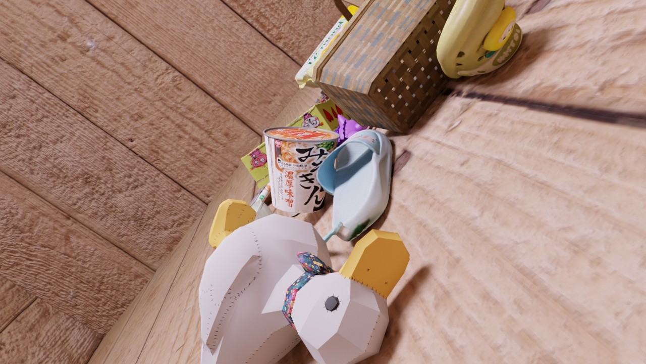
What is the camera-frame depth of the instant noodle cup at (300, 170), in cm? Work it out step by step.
Edges: (300, 126), (300, 213)
Actual size parallel to the image plane: about 14.2 cm
Apparent size = 213 - 126 = 87 px
Focal length: about 460 px
Depth = focal length * actual size / apparent size = 460 * 14.2 / 87 = 75.1 cm
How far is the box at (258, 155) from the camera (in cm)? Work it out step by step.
Edges: (249, 173), (338, 107)
Actual size parallel to the image plane: about 23.4 cm
Apparent size = sqrt((338 - 249)^2 + (173 - 107)^2) = 111 px
Depth = focal length * actual size / apparent size = 460 * 23.4 / 111 = 97.0 cm
